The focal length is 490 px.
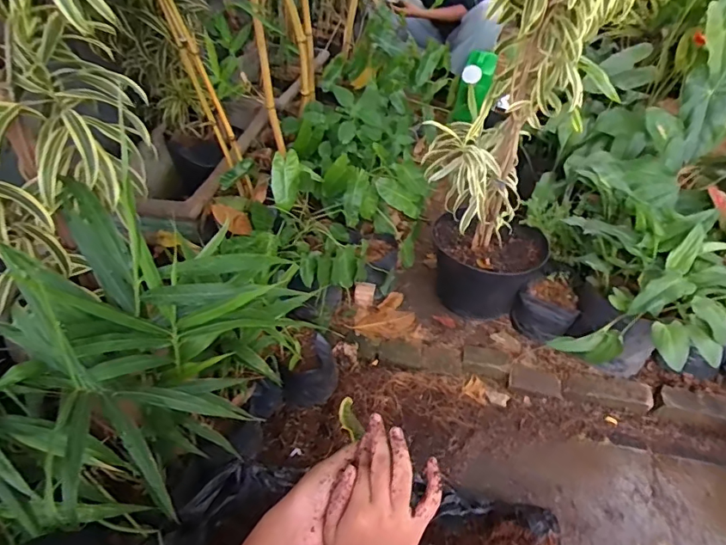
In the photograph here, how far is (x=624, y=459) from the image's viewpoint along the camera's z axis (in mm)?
1023

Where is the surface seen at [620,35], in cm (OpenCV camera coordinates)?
(99.2, -91.1, 188.3)

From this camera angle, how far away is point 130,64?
120.6 cm

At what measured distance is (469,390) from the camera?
1097mm

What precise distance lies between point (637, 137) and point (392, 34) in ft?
2.52

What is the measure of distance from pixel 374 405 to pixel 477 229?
1.541 ft

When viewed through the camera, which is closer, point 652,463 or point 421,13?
point 652,463

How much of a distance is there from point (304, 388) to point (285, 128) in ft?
2.48

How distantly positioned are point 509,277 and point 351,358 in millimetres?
416

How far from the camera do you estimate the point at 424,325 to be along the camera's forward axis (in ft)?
3.96

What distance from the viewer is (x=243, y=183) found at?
1.18 metres

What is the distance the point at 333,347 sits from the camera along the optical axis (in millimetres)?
1112

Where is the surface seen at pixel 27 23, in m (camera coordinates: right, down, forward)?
(-0.375, -0.277, 0.536)

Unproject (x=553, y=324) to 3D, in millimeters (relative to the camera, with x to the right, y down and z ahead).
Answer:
(444, 122, 1138)

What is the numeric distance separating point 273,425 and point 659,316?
32.50 inches

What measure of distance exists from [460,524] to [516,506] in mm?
110

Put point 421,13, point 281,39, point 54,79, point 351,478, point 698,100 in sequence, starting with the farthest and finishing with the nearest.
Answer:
1. point 421,13
2. point 281,39
3. point 698,100
4. point 54,79
5. point 351,478

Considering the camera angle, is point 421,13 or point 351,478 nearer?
point 351,478

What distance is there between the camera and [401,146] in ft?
4.24

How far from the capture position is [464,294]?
1230 mm

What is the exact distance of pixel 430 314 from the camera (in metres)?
1.24

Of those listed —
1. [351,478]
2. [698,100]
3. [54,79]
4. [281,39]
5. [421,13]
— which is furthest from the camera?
[421,13]

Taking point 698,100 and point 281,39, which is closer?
point 698,100
